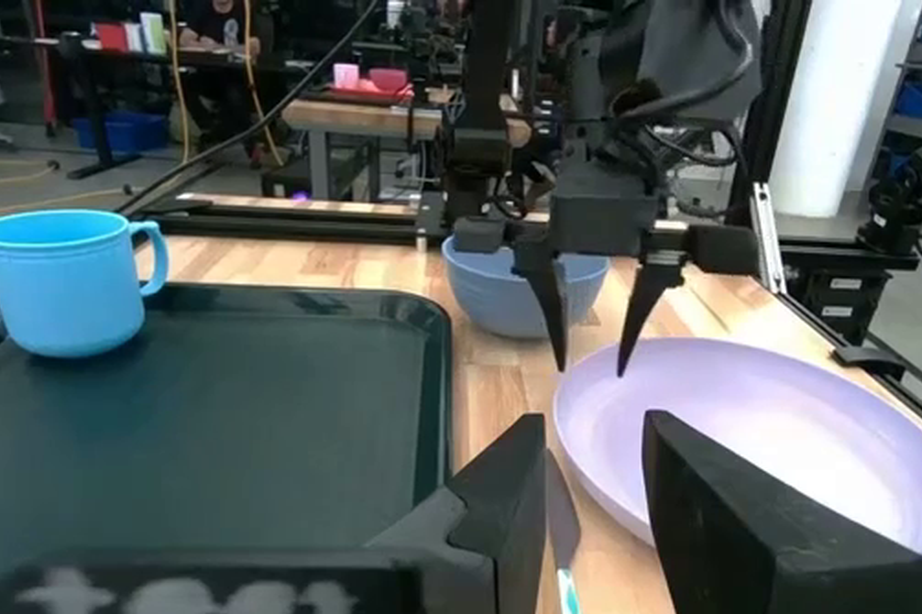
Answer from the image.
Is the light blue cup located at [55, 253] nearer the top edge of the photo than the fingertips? Yes.
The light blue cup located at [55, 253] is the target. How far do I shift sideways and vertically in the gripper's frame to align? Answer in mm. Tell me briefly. Shift 336 mm to the left and 26 mm down.
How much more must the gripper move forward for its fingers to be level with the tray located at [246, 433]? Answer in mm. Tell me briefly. 233 mm from the fingertips.
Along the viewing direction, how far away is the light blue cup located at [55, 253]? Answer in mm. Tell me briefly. Close to 388 mm.
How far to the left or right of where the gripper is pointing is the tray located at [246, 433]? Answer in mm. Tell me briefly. Should be 202 mm to the left.
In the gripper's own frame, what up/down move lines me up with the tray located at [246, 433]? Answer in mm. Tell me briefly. Shift 131 mm down.
